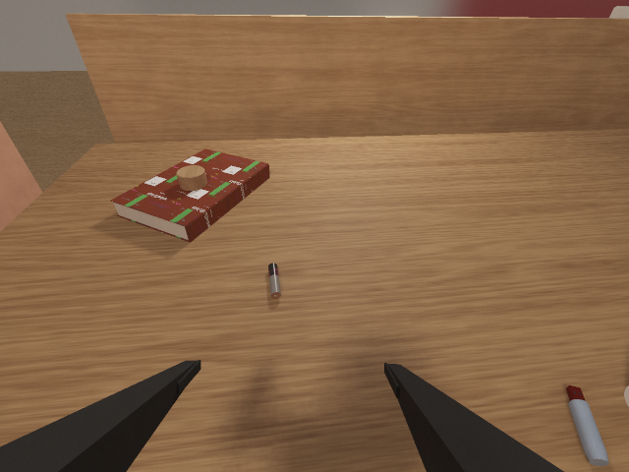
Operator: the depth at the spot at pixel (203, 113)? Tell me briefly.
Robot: About 28.0 in from the camera.
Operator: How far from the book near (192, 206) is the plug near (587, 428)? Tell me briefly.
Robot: 17.2 in
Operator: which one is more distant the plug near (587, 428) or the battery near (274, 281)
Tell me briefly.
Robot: My answer is the battery.
